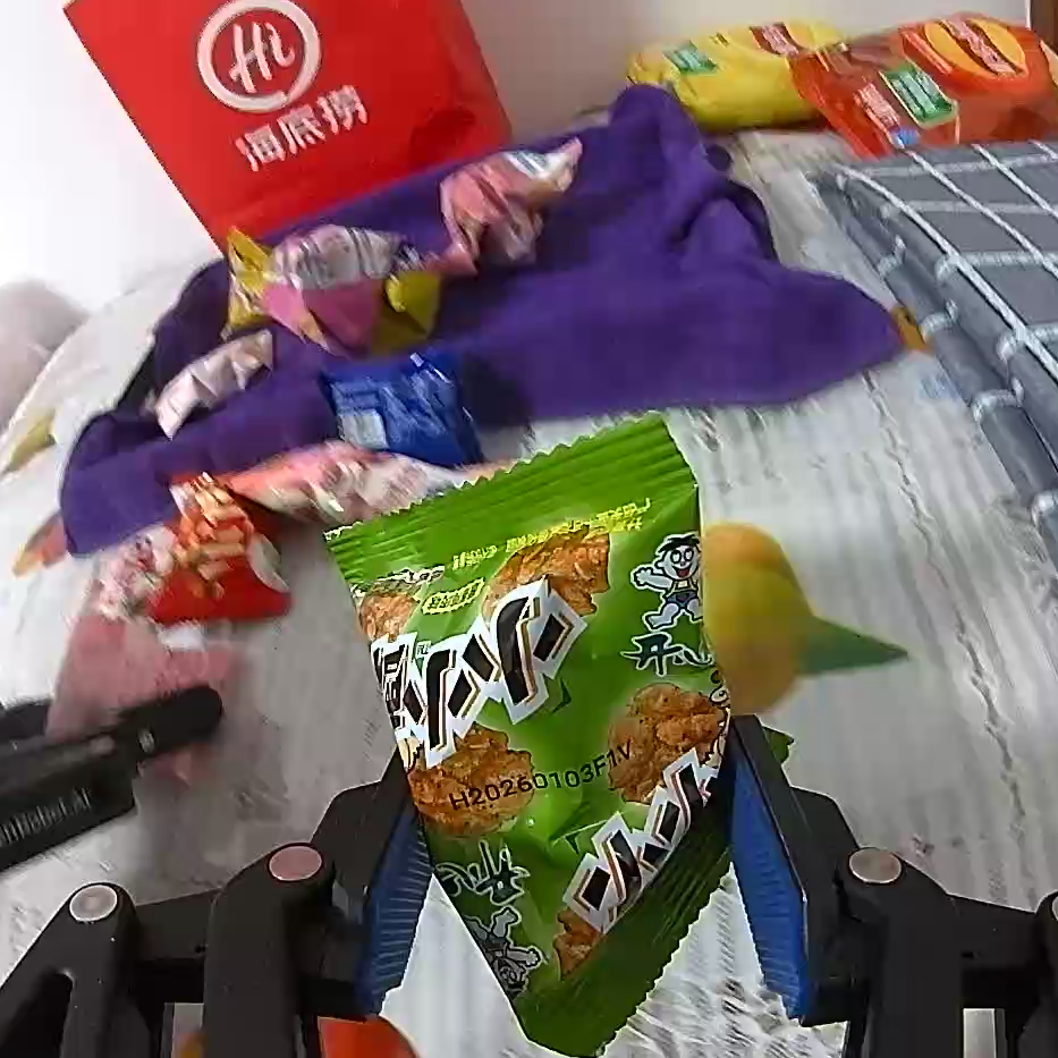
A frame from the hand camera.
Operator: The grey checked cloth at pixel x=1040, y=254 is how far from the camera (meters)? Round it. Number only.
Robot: 0.20
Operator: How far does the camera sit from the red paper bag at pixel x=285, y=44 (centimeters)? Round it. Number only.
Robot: 32
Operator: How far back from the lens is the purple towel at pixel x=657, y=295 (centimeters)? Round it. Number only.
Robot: 22
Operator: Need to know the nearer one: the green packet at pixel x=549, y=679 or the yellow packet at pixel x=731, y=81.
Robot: green packet
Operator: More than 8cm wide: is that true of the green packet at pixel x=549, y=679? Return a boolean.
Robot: False
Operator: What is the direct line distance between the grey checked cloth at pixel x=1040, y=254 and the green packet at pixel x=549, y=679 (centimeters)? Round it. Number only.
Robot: 24
